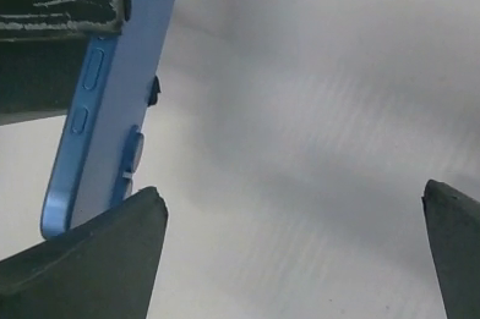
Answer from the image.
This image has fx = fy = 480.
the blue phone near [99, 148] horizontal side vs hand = left
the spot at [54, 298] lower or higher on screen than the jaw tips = lower
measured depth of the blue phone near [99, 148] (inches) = 5
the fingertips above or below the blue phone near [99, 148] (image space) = below
